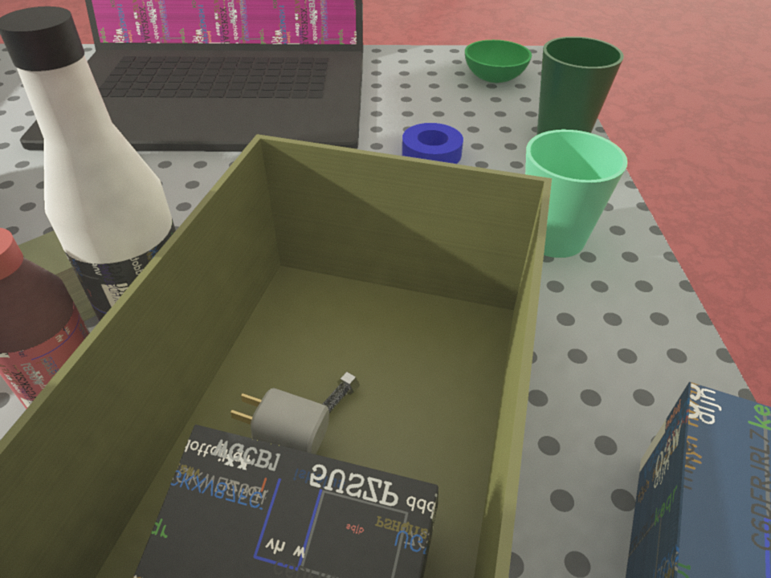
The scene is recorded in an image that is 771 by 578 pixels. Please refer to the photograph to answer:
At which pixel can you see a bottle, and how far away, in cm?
(86, 160), 28.3 cm

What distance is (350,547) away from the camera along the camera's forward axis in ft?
0.804

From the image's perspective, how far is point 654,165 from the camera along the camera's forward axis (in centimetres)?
171.6

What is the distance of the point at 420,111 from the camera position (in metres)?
0.675

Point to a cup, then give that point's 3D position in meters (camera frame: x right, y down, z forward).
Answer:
(574, 195), at (0.142, -0.070, 0.438)

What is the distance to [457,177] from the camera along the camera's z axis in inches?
14.87

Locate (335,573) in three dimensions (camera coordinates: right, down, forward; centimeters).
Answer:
(-2.1, 11.8, 24.1)

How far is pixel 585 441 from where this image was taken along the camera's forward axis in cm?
36.7

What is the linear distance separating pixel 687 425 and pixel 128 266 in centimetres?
30.0

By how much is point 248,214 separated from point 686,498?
30.6 centimetres

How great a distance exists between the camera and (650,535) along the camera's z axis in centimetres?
28.7

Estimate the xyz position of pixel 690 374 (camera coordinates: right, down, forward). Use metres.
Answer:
(0.213, 0.060, 0.406)

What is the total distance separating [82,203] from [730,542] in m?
0.334

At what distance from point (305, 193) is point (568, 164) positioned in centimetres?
23.0

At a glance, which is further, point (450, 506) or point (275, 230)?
point (275, 230)

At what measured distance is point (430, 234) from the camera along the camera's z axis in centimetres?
41.6

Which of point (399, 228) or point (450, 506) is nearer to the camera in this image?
point (450, 506)

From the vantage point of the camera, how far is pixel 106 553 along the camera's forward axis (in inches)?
12.19
